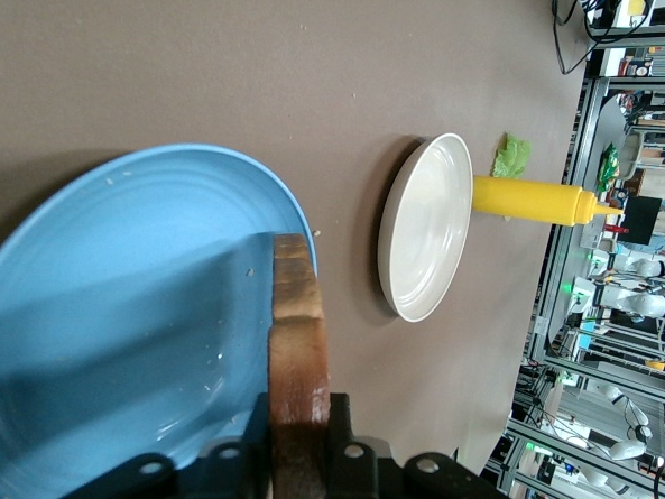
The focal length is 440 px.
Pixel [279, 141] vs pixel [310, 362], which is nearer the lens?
pixel [310, 362]
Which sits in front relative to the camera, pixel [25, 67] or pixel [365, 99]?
pixel [25, 67]
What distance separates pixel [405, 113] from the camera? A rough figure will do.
0.40 m
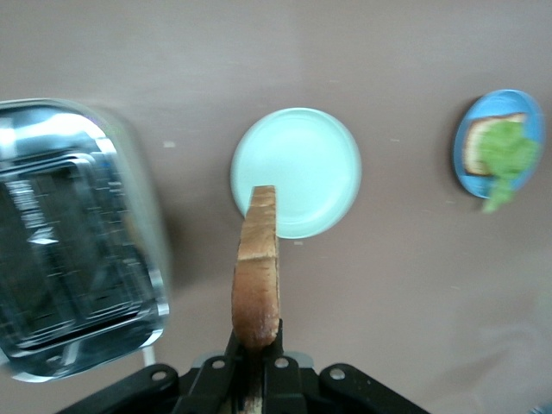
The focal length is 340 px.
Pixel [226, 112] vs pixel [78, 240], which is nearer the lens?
pixel [78, 240]
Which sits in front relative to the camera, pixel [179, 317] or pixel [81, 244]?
pixel [81, 244]
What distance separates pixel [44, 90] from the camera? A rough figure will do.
0.41 m
